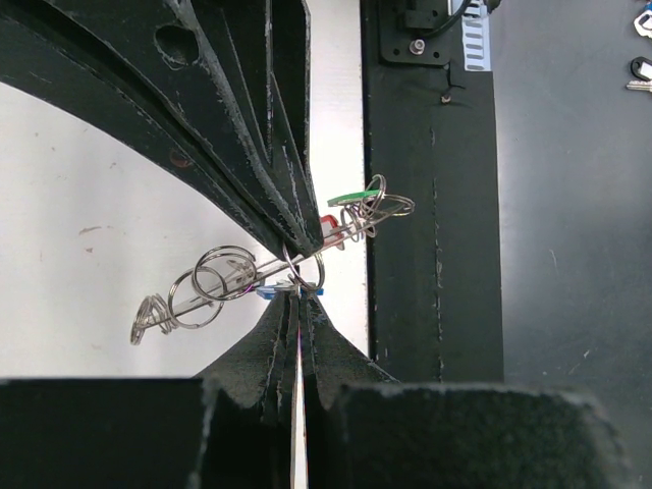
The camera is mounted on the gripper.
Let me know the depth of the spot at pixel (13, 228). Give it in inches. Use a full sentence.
The spot at pixel (13, 228) sits 13.2 inches from the camera.
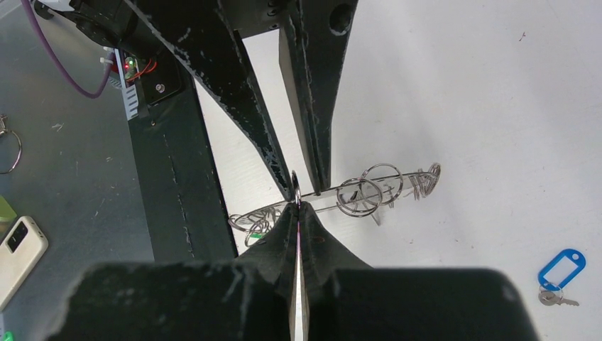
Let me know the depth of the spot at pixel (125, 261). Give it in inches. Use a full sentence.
The spot at pixel (125, 261) sits 18.3 inches from the camera.
